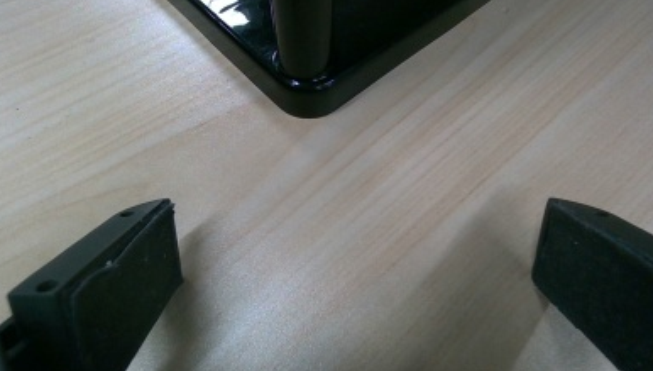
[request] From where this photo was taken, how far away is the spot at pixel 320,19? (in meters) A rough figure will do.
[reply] Roughly 0.09 meters.
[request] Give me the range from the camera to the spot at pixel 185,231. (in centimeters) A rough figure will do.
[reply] The depth is 10 centimeters.
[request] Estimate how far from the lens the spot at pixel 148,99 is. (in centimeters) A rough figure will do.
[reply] The depth is 12 centimeters.
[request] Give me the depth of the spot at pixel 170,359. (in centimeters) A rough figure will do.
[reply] Roughly 9 centimeters.
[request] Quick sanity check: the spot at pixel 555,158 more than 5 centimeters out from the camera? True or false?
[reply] True
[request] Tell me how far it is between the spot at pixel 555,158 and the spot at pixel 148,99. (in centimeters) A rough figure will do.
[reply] My estimate is 13 centimeters.
